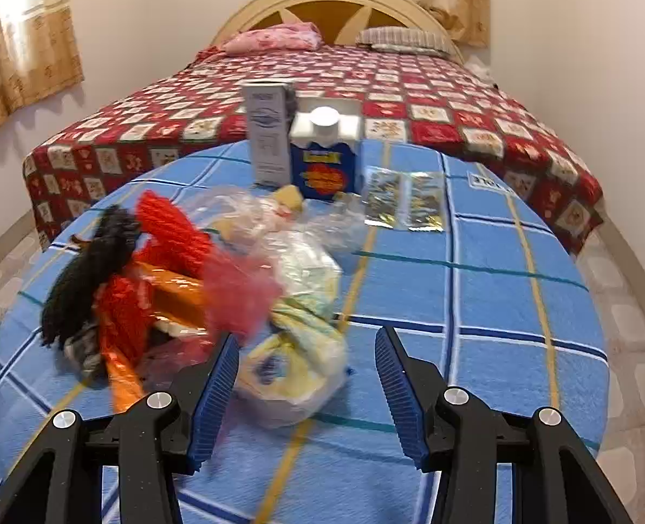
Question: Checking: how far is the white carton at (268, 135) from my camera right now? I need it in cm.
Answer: 36.7 cm.

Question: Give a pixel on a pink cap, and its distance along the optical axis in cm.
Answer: I'd need a view that shows the pink cap, and this one doesn't.

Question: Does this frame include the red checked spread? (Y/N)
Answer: Y.

